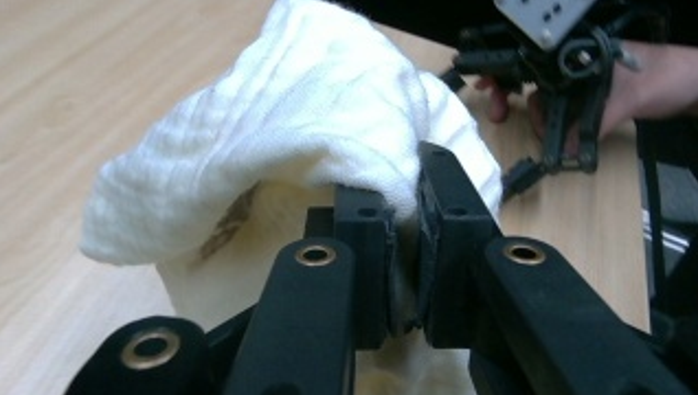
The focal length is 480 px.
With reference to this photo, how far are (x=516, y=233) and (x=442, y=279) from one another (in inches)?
10.19

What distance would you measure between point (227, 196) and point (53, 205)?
0.753 ft

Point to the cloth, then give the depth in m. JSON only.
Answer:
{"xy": [297, 134], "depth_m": 0.100}

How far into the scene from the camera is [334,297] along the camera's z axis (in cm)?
6.6

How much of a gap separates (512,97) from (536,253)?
0.377m

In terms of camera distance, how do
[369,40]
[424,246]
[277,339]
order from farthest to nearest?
[369,40] → [424,246] → [277,339]

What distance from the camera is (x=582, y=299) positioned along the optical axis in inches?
2.51

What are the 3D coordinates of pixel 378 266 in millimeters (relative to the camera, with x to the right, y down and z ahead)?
(5, 12, 85)

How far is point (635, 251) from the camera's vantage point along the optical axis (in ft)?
1.072

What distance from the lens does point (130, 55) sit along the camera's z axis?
390 mm

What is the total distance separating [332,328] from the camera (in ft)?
0.199

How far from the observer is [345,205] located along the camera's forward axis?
8.9 centimetres

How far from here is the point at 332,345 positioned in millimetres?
58

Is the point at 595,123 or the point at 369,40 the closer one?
the point at 369,40

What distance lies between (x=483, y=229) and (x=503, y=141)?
321mm

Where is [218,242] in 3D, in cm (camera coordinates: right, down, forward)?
(-3.8, 1.3, 14.1)

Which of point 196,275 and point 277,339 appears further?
point 196,275

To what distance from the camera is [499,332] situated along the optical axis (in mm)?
74
